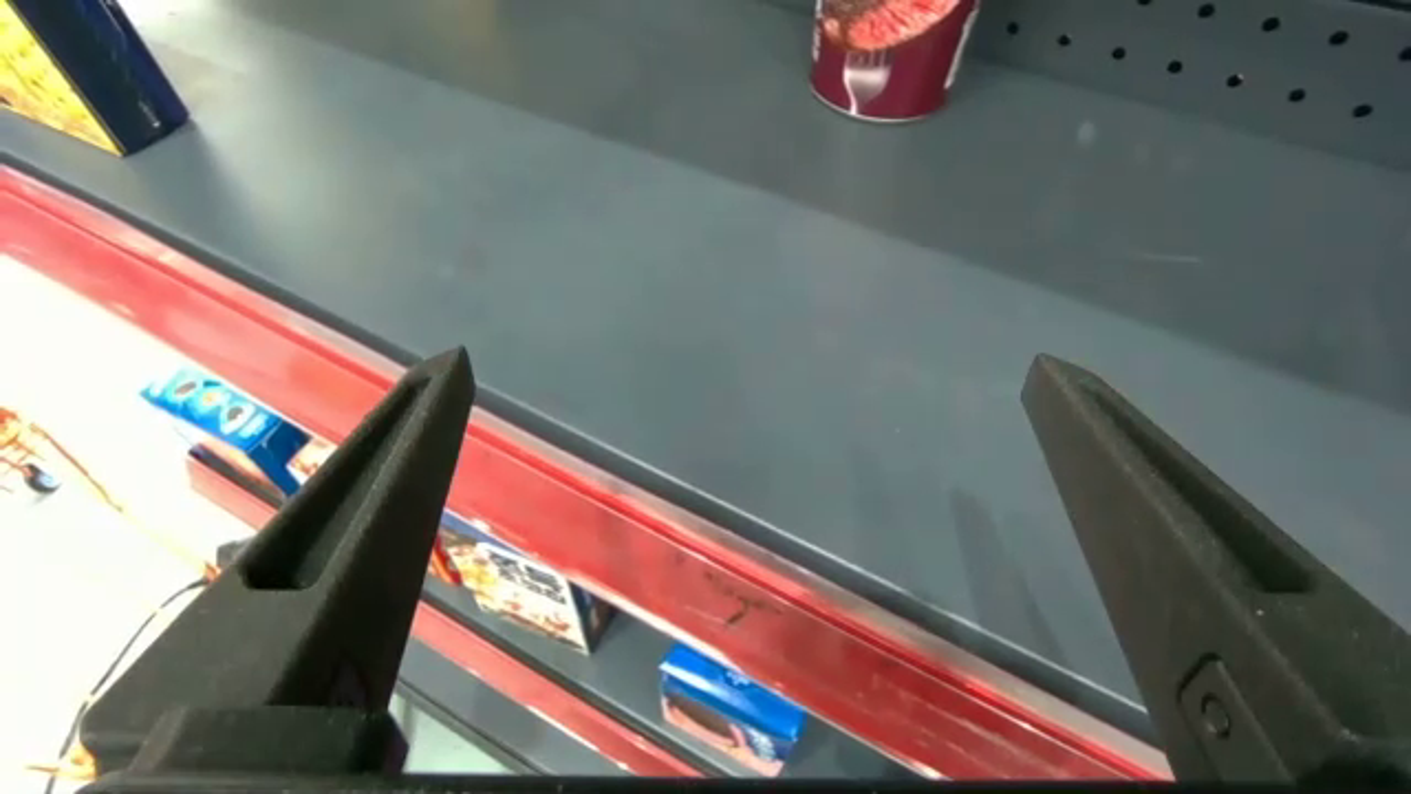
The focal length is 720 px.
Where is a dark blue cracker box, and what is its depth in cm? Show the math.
Location: (717, 704)
Opposite edges: (662, 673), (793, 747)
Size in the image = sqrt((793 - 662)^2 + (747 - 673)^2) = 150 px
Physical size: about 9.8 cm
Depth = focal length * physical size / size in the image = 720 * 9.8 / 150 = 47.0 cm
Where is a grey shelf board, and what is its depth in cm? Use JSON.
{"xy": [752, 285], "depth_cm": 29.9}
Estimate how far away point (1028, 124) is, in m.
0.38
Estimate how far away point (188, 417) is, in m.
0.63
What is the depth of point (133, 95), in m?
0.33
